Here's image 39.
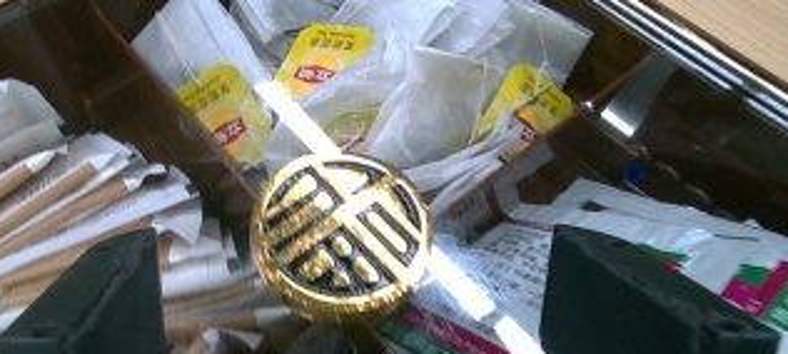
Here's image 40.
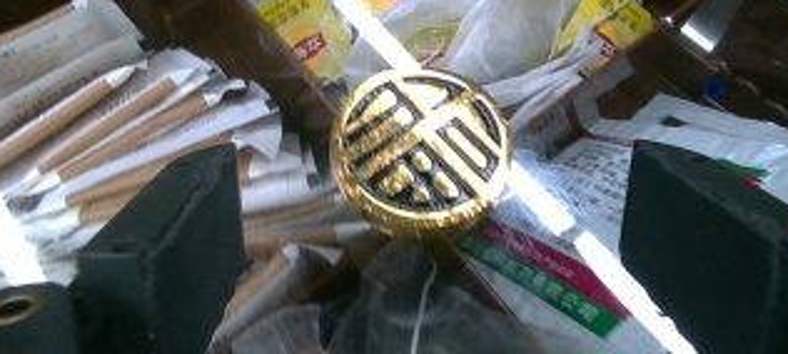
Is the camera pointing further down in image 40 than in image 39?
Yes
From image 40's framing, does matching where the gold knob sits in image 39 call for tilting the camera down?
No
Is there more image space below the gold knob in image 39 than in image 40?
No
